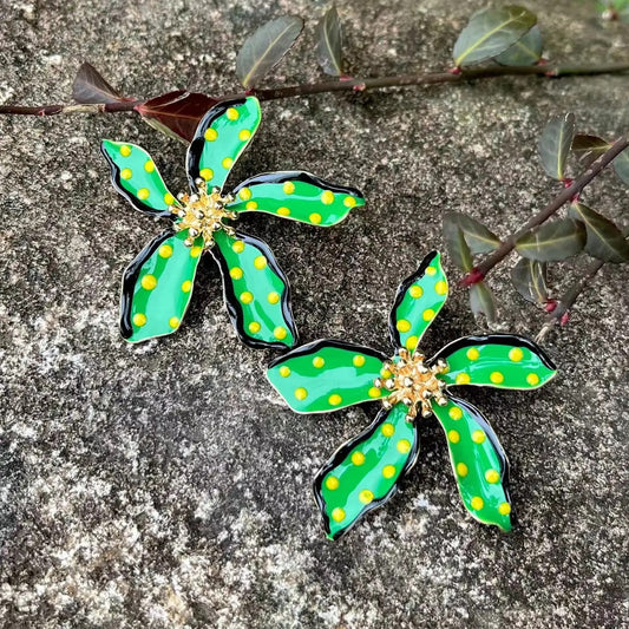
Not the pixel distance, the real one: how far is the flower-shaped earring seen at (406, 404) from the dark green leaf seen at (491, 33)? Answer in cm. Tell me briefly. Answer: The distance is about 9 centimeters.
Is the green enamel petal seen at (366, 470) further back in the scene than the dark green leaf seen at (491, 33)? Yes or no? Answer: No.
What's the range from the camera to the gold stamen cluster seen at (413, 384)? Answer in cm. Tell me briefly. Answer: Around 21 centimeters.
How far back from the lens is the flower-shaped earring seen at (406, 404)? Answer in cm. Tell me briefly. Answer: I'd say 21 centimeters.
